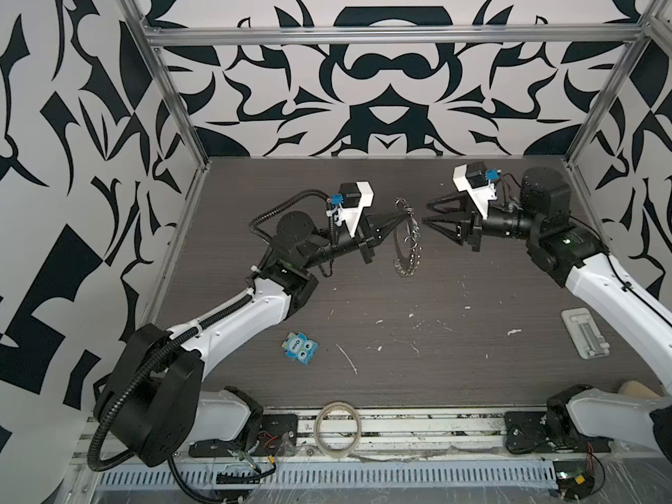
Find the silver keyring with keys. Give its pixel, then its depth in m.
(427, 276), 0.973 m
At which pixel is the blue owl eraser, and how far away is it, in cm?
(298, 346), 85.0 cm
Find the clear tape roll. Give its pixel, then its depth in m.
(322, 447), 0.732 m
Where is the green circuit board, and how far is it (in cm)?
(574, 480), 71.7 cm
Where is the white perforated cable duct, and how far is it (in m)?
(377, 473), 0.720 m
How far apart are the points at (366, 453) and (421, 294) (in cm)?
35.0
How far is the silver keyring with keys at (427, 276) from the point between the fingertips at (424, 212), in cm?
33.4
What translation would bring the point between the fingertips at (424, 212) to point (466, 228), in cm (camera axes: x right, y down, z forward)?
6.0, 2.3, -5.9
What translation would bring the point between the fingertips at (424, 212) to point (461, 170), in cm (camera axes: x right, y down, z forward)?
4.7, -6.9, -8.0
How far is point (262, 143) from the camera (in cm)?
122.3
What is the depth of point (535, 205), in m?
0.585
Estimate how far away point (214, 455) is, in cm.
72.9
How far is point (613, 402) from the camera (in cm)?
57.9
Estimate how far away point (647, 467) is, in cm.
72.2
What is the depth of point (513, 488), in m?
0.706
